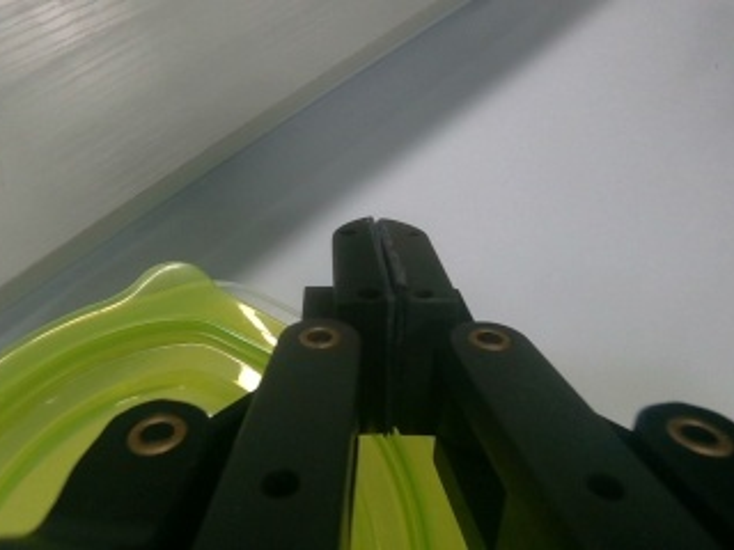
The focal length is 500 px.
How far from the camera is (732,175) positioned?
21.6 centimetres

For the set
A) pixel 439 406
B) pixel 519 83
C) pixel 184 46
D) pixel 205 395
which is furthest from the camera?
pixel 519 83

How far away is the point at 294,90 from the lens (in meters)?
0.187

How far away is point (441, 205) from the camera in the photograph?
0.191 metres

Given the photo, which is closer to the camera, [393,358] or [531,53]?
[393,358]

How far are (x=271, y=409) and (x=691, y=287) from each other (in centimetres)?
18.4

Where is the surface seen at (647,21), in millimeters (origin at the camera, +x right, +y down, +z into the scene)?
(137, -124, 249)

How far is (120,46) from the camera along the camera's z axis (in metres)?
0.185

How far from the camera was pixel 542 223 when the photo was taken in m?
0.193

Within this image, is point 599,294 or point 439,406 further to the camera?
point 599,294

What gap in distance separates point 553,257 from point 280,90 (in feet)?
0.392

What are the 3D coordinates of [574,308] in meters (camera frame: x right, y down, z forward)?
(0.074, 0.012, 0.181)

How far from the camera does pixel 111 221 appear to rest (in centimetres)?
15.9

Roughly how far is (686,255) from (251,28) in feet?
0.630

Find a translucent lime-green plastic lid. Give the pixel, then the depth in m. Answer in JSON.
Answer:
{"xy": [63, 388], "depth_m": 0.132}

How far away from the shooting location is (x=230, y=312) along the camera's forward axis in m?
0.142

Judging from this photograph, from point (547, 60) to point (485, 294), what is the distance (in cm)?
12.2

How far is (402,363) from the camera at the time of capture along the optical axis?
88mm
